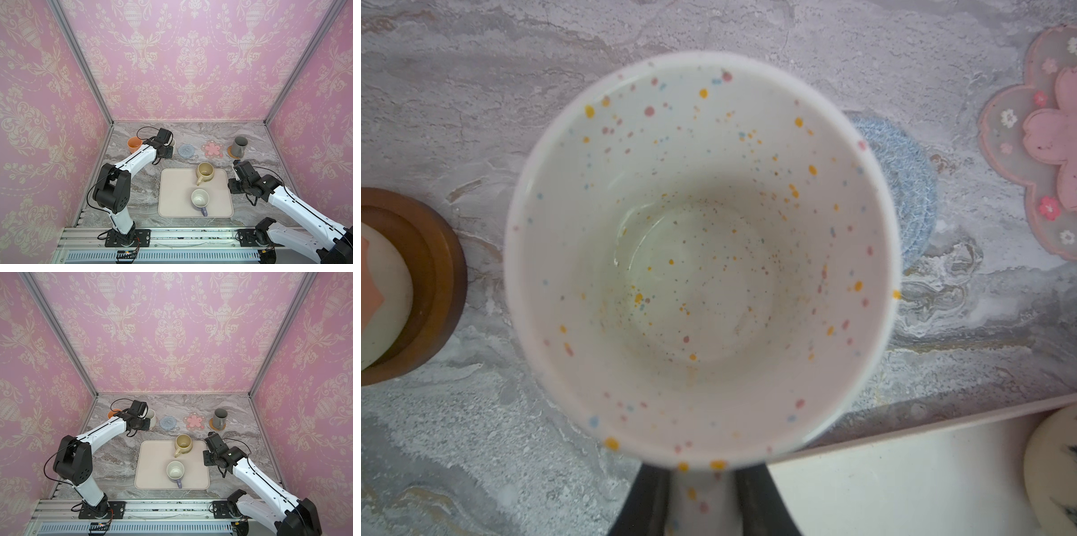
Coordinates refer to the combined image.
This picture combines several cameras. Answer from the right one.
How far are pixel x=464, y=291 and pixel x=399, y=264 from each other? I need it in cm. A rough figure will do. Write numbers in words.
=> three centimetres
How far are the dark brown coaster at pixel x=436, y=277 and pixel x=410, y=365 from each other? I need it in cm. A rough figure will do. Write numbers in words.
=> five centimetres
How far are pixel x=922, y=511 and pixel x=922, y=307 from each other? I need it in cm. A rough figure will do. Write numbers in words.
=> twelve centimetres
